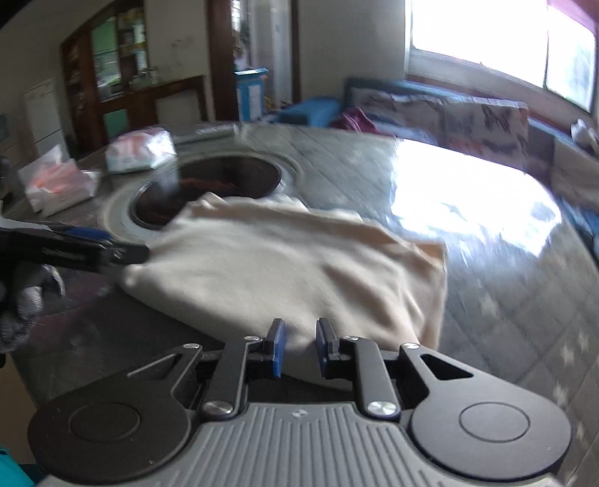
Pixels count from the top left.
Prompt: What's the distance from my viewpoint to the point at 301,322? Answer in cm.
Response: 15.1 centimetres

Prompt: Based on this photo, what's the distance between the point at 315,248 and the point at 217,384? Answer in cm.
Response: 14.2 centimetres

Prompt: Is the point at 368,212 more in the foreground than the point at 217,384? Answer yes or no.
Response: No

Prompt: Has the point at 315,248 got more than 40 centimetres of space between it and the camera? Answer yes or no.
Response: No

